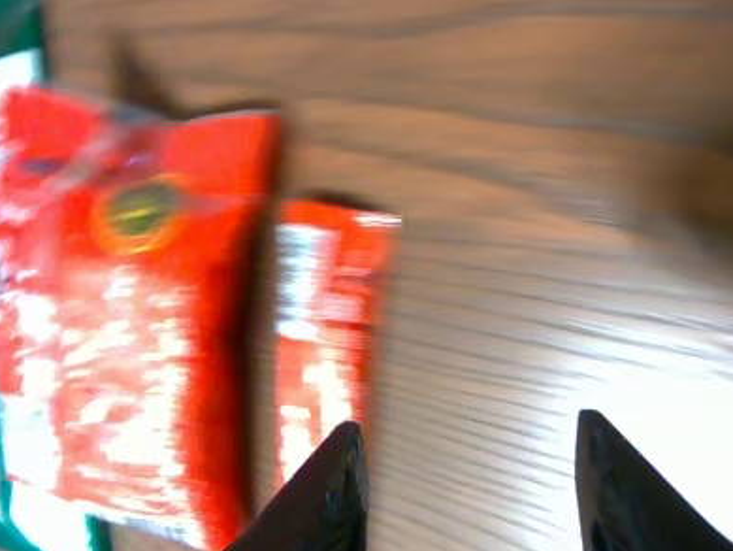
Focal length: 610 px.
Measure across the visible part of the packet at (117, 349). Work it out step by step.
Real size ~ 14.0 cm
Opposite edges: (104, 518), (137, 112)
Size in the image = sqrt((137 - 104)**2 + (518 - 112)**2) = 407 px
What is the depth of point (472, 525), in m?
0.167
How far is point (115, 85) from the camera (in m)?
0.241
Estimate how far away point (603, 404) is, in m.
0.141
